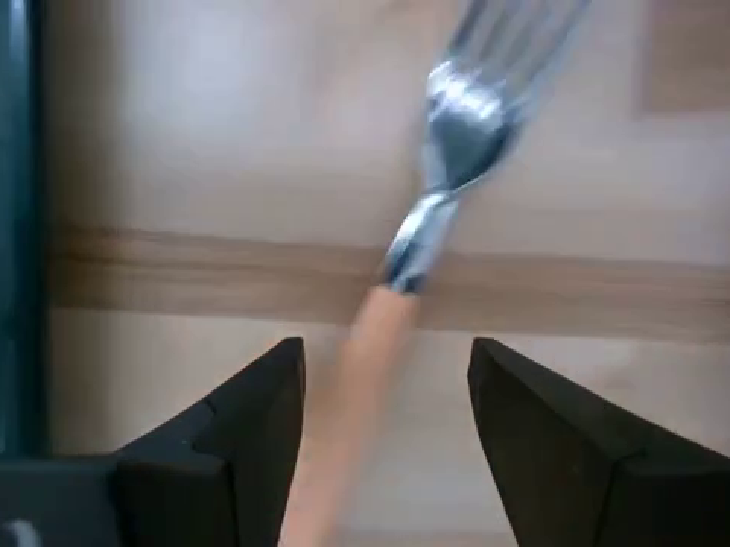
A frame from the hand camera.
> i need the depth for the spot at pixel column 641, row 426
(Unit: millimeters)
around 69mm
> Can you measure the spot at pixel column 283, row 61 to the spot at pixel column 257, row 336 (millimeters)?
around 69mm
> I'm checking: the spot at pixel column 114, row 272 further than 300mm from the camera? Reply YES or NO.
NO
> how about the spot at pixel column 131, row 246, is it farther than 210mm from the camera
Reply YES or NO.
NO
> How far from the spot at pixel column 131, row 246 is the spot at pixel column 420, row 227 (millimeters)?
around 73mm
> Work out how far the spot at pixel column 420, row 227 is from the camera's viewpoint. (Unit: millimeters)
around 127mm
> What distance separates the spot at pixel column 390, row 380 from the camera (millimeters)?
around 134mm
